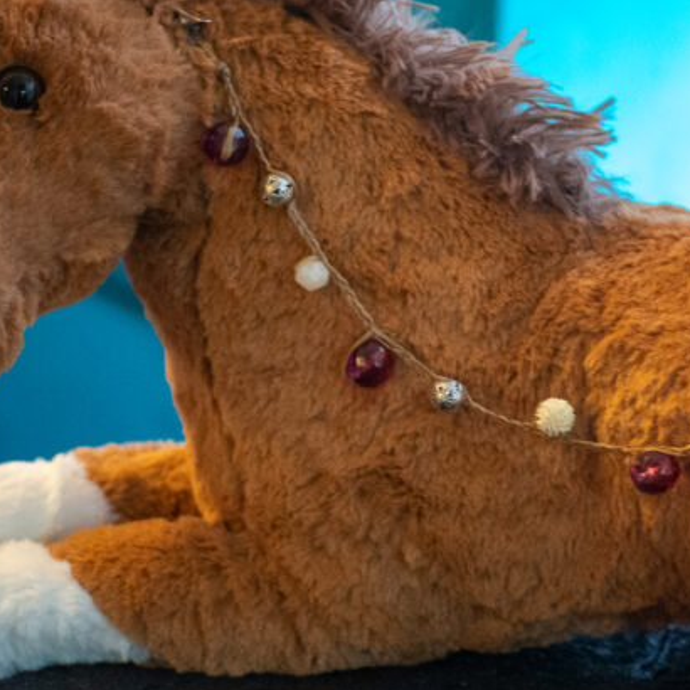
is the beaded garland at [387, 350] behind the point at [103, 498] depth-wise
No
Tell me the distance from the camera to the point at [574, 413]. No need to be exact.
75 cm
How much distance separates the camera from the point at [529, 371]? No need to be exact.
76 cm
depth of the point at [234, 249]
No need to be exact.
79 cm
